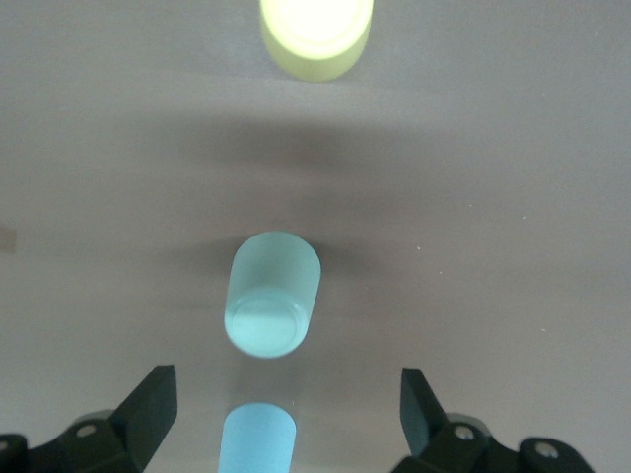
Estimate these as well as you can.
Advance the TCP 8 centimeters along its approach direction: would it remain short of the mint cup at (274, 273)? yep
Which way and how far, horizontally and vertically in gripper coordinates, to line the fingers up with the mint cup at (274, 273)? 1.8 centimeters left; 2.3 centimeters up
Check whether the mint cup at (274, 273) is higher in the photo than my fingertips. yep
